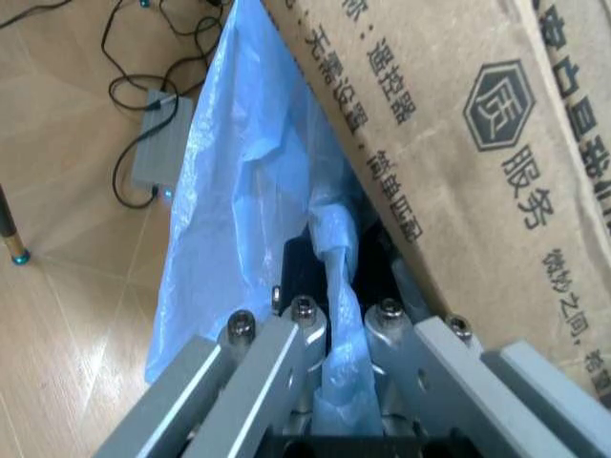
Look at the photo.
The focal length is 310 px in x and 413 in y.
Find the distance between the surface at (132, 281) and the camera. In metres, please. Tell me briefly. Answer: The surface at (132, 281) sits about 0.788 metres away.
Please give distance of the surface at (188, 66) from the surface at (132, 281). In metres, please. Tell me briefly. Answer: They're about 0.589 metres apart.
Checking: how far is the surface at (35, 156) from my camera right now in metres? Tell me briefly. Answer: Close to 0.813 metres.
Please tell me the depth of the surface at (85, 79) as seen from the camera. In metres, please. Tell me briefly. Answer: It's 0.926 metres away.
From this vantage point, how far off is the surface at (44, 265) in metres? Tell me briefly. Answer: Roughly 0.739 metres from the viewpoint.
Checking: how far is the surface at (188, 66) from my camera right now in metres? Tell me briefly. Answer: Depth: 1.058 metres.
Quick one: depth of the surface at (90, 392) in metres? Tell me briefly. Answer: 0.687 metres, roughly.
